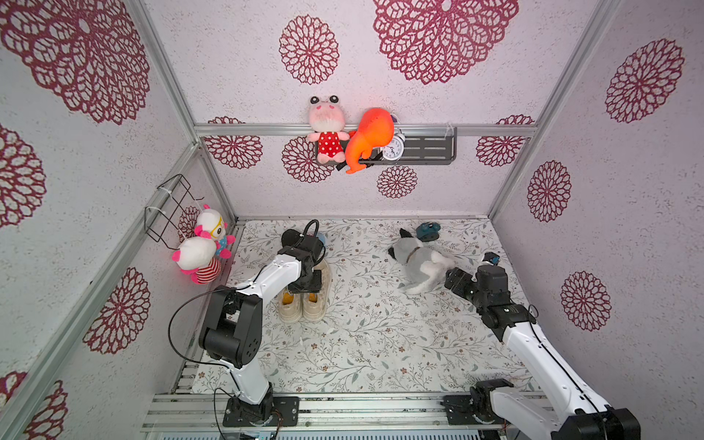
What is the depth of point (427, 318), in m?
0.93
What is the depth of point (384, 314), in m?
0.94
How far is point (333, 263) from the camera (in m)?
1.08
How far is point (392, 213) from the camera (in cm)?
127.3
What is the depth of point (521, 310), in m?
0.59
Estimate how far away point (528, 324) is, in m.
0.55
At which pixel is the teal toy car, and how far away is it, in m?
(426, 231), 1.104 m
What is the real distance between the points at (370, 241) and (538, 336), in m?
0.71
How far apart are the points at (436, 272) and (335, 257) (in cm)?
40.1
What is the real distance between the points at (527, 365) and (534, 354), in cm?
3.4
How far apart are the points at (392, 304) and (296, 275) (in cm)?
44.6
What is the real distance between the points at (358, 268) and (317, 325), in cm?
27.1
